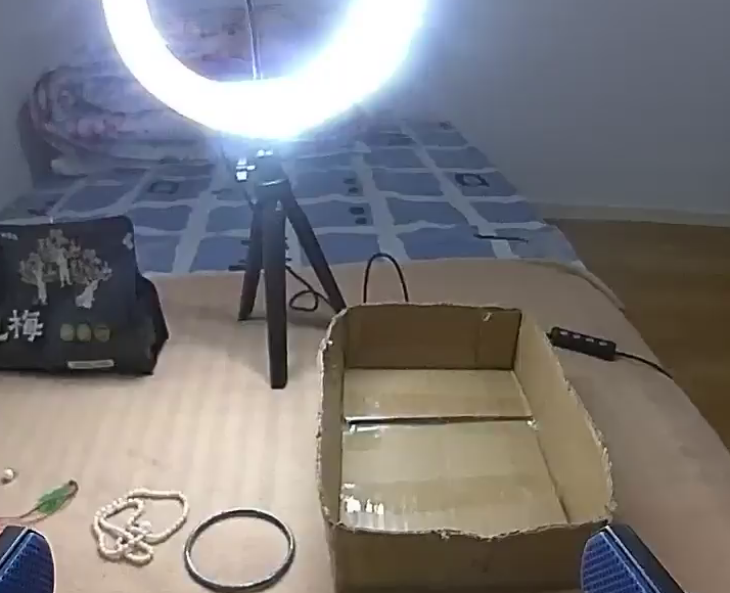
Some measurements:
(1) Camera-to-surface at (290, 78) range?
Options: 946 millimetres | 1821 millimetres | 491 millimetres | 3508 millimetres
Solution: 491 millimetres
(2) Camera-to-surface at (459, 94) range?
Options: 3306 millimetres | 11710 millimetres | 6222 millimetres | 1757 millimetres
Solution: 1757 millimetres
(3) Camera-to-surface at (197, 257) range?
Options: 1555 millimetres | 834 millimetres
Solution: 834 millimetres
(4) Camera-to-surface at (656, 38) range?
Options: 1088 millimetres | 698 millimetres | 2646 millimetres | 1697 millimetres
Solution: 1697 millimetres
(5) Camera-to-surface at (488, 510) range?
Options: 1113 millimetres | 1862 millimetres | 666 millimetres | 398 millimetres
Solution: 398 millimetres
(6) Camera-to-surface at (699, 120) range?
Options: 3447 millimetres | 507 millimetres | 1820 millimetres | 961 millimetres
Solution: 1820 millimetres
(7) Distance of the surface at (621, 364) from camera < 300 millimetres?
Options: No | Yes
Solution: No
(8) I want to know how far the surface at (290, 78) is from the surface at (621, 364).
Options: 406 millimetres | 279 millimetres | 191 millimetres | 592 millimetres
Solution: 406 millimetres
